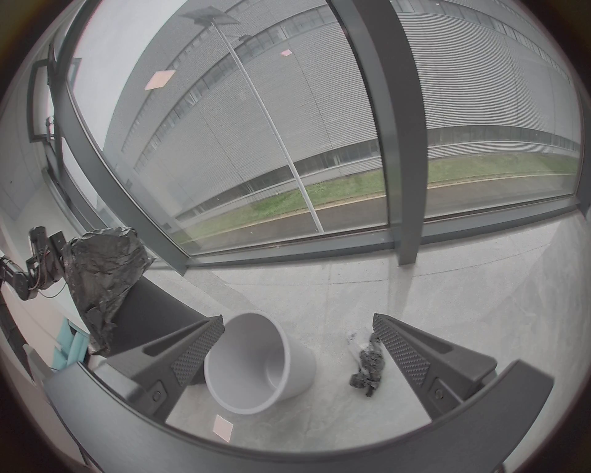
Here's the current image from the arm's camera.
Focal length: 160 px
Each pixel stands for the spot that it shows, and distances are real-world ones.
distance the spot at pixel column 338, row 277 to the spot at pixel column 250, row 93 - 68 cm
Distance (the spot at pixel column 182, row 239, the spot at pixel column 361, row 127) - 123 cm
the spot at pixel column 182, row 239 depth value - 101 cm
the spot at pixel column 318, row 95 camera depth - 34 cm
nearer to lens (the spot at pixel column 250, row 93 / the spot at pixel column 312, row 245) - the spot at pixel column 250, row 93
